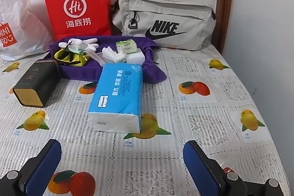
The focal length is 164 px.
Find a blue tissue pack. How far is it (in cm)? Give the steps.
Location: (116, 96)
Opposite edges: (93, 95), (141, 98)
Span in the image = sqrt((141 - 93)^2 + (98 - 95)^2) = 48 px
True span ≈ 8.9 cm
Distance = focal length * true span / span in the image = 164 * 8.9 / 48 = 30.4 cm
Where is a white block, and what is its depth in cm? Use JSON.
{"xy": [136, 57], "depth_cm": 42.2}
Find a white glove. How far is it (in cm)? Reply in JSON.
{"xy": [81, 43], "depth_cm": 49.6}
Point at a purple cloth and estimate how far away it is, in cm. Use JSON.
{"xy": [153, 72], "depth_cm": 39.8}
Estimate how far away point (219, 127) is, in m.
0.29
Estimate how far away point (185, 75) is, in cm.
42.2
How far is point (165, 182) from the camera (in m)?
0.23
